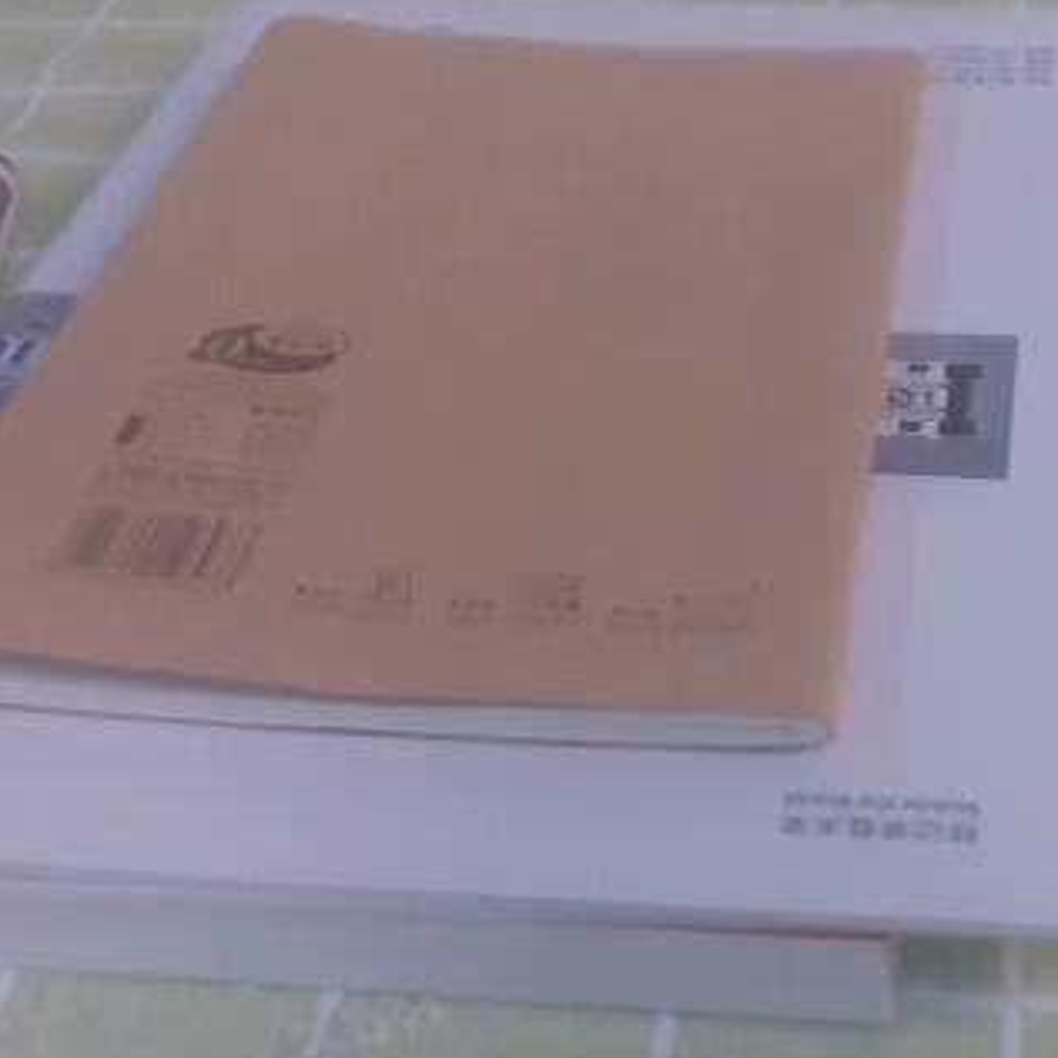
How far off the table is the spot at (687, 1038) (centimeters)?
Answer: Its height is 0.0 cm.
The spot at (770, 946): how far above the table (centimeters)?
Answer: Its height is 1.5 cm.
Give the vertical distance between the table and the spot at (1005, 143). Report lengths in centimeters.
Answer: Its height is 2.0 cm.
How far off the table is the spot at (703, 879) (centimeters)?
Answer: It's 2.1 cm up.
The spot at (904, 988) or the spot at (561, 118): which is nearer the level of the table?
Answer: It's the spot at (904, 988).
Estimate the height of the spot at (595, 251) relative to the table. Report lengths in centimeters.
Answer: It's 2.9 cm up.
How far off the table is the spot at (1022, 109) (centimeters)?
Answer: Its height is 2.0 cm.
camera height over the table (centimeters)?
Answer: The camera is at 21.7 cm.
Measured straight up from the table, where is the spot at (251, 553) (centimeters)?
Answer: It's 3.0 cm up.
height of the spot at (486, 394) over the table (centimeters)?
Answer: It's 2.9 cm up.
